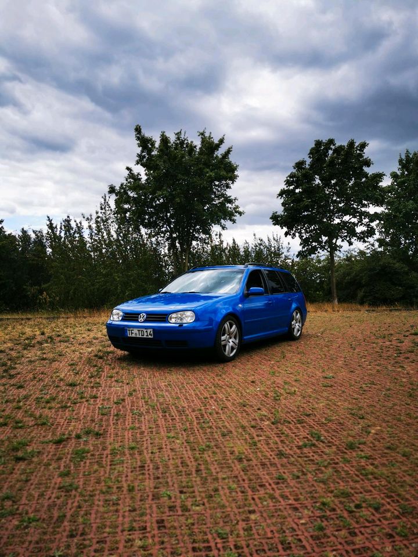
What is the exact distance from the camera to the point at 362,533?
2.34m

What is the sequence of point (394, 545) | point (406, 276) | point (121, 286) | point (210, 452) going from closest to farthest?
1. point (394, 545)
2. point (210, 452)
3. point (121, 286)
4. point (406, 276)

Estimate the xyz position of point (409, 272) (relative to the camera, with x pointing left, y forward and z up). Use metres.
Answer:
(-10.70, 22.45, 0.29)

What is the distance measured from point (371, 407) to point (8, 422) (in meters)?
3.70

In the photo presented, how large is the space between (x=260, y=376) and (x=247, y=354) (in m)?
1.84

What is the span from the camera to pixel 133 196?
24.7 metres

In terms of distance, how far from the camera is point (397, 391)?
514cm

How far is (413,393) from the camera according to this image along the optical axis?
5.06 meters

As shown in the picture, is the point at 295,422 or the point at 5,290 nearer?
the point at 295,422

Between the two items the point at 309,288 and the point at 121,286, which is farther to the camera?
the point at 309,288

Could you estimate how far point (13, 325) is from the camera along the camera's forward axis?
40.9 feet

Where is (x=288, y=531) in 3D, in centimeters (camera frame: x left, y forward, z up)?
(-45, 236, -142)

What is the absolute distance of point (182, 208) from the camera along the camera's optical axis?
78.8 feet

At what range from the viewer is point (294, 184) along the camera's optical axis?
80.8 feet

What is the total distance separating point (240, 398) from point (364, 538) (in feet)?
8.51

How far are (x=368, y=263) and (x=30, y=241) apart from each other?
67.3ft

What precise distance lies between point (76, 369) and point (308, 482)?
436cm

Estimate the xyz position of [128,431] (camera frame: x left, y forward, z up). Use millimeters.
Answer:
(734, 3842, -1402)

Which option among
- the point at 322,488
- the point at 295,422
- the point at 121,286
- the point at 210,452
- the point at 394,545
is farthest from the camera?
the point at 121,286

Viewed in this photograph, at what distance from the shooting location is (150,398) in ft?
15.8

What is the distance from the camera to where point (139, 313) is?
22.3 feet

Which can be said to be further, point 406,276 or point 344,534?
point 406,276

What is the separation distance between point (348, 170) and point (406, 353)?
17.9m
